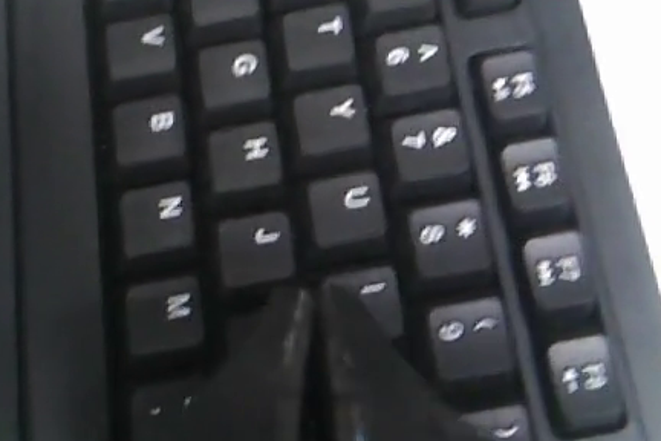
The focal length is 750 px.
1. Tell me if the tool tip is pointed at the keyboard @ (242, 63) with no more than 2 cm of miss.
No.
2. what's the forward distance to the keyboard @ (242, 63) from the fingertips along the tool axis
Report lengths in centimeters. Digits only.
5.8
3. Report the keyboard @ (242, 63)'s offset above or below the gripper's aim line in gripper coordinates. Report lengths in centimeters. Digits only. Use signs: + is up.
3.9
